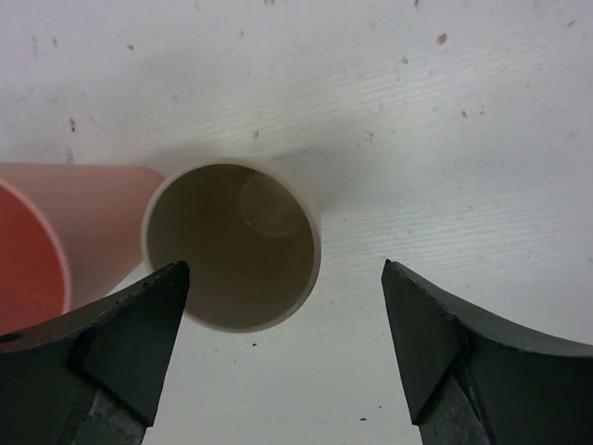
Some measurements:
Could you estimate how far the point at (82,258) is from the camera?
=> About 14.9 cm.
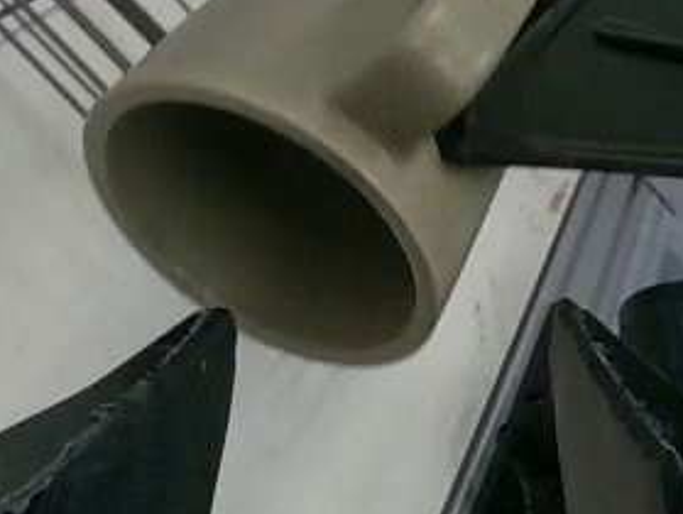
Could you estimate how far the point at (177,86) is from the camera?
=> About 14.2 cm.
